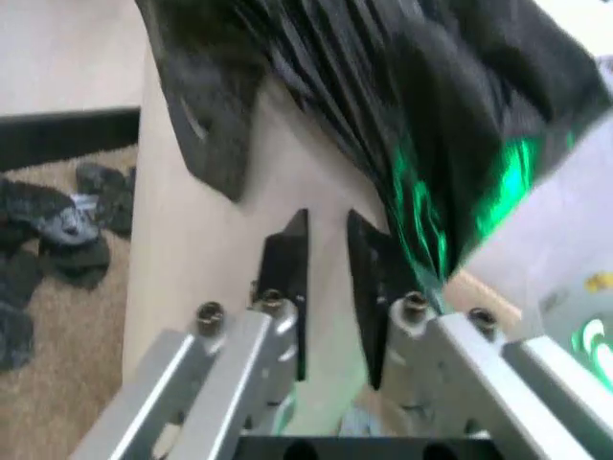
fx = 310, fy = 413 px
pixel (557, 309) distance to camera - 31.9 cm
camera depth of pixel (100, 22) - 39.2 cm
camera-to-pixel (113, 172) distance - 45.9 cm
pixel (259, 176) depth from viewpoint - 13.5 cm
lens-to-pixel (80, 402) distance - 25.3 cm
